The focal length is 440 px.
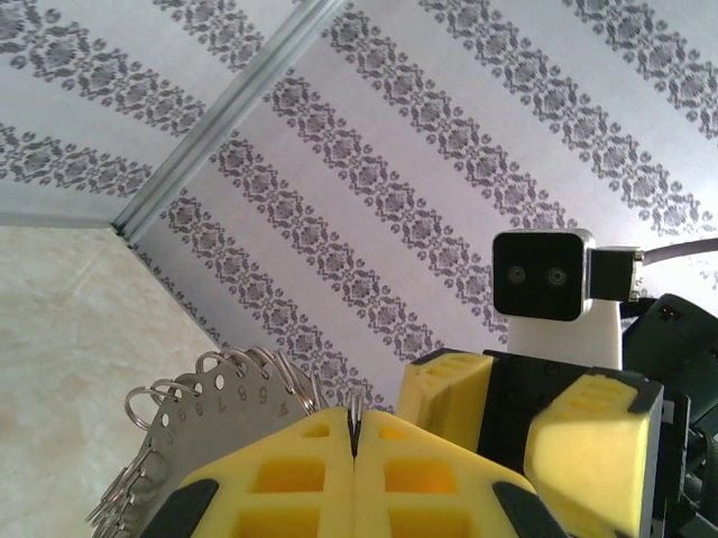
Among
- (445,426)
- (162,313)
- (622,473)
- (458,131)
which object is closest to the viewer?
(622,473)

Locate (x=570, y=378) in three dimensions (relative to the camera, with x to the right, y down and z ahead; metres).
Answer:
(0.095, 0.046, 0.190)

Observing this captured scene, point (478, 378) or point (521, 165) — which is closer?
point (478, 378)

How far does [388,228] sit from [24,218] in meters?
0.496

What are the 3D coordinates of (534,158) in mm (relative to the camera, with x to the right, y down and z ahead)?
(271, -169, 650)

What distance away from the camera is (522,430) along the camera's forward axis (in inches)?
7.75

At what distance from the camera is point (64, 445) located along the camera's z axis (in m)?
0.364

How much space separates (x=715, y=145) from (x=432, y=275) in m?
0.429

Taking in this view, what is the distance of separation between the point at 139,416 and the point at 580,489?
0.437m

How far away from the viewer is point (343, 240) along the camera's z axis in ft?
2.325

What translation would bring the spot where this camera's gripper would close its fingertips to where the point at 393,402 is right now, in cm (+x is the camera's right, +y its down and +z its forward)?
(6.7, 17.6, 61.9)

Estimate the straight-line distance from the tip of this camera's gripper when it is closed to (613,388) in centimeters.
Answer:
10.7

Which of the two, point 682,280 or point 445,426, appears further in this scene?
point 682,280

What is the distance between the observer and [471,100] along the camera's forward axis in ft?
2.163

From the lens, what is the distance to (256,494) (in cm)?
6.1

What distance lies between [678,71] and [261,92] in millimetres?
608

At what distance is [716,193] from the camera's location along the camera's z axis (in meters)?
0.612

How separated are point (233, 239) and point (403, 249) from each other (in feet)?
0.928

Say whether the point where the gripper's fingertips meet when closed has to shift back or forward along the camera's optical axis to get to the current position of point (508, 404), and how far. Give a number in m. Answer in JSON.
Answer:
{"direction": "forward", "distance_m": 0.109}

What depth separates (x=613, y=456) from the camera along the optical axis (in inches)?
4.82

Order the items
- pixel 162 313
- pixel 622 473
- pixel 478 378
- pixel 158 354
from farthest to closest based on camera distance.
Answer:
pixel 162 313
pixel 158 354
pixel 478 378
pixel 622 473

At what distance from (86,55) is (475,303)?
590 mm

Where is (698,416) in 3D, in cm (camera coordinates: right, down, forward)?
(18.2, 7.5, 22.9)

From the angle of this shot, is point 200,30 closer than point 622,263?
No

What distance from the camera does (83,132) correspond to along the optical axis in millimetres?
545

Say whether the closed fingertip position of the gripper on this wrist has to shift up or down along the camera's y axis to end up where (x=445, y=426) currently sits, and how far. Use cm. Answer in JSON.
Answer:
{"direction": "down", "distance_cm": 2.1}

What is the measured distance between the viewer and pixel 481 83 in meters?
0.655
